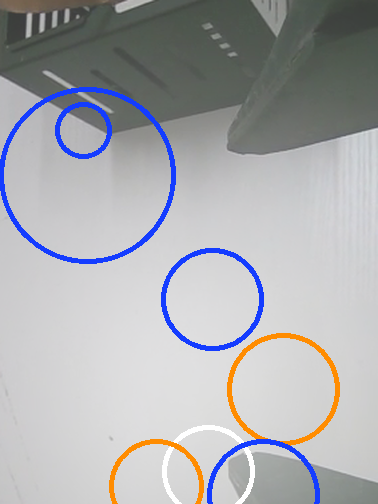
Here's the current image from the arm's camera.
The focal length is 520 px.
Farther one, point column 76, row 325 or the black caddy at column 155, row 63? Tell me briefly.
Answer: Probably point column 76, row 325.
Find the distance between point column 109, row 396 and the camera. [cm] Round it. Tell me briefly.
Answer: 44 cm, roughly.
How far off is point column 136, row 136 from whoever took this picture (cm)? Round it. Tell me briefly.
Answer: Estimated at 47 cm.
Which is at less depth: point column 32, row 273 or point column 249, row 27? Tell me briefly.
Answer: Point column 249, row 27.
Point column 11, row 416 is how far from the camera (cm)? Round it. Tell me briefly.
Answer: 49 cm, roughly.
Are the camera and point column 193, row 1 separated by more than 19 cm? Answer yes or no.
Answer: yes
